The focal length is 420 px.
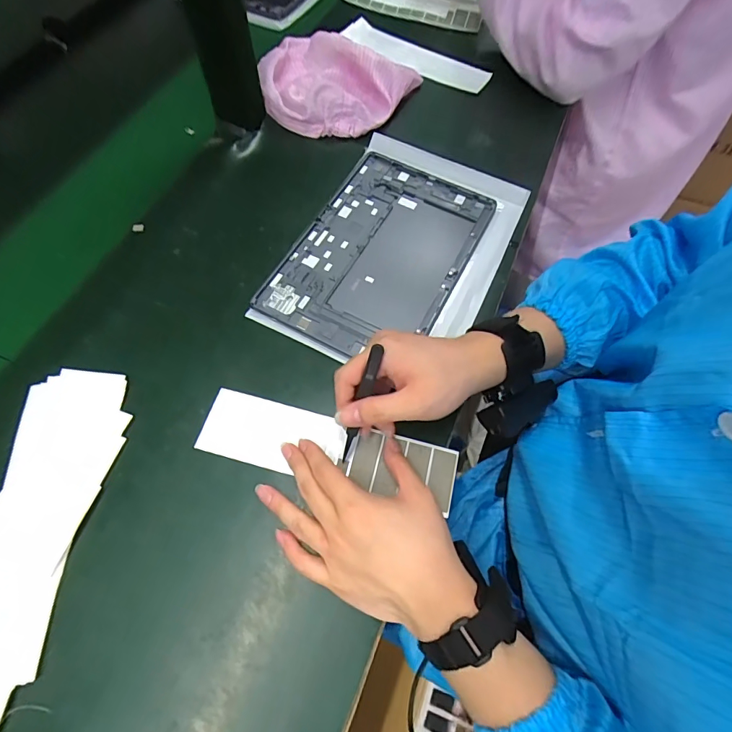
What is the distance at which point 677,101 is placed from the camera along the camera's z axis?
581 mm

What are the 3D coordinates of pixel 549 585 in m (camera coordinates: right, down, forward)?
(0.138, 0.166, 0.321)

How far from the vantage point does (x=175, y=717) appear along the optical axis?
0.283 m

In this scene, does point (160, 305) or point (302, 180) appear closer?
point (160, 305)

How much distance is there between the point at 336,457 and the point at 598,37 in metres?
0.562

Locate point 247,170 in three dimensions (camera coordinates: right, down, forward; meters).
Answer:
(-0.141, -0.231, 0.502)

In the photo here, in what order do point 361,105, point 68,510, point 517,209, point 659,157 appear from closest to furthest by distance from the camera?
1. point 68,510
2. point 517,209
3. point 361,105
4. point 659,157

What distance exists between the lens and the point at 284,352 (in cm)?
40.6

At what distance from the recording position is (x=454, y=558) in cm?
29.1

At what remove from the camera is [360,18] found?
2.132 ft

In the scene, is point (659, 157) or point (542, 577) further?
point (659, 157)

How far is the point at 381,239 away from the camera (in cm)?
46.5

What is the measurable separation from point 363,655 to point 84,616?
0.665ft

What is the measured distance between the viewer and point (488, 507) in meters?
0.441

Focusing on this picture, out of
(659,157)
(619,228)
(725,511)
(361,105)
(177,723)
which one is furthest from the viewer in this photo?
(619,228)

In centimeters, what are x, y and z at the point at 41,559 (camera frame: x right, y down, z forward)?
(-23.9, 14.2, 31.3)

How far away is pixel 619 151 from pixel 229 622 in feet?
2.503

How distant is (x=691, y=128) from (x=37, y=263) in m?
0.859

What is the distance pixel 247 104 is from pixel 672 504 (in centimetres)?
56.6

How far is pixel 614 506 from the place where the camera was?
0.881 ft

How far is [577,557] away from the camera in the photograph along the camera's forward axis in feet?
0.878

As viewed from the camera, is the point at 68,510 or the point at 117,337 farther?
the point at 117,337

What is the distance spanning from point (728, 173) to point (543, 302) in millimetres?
1050
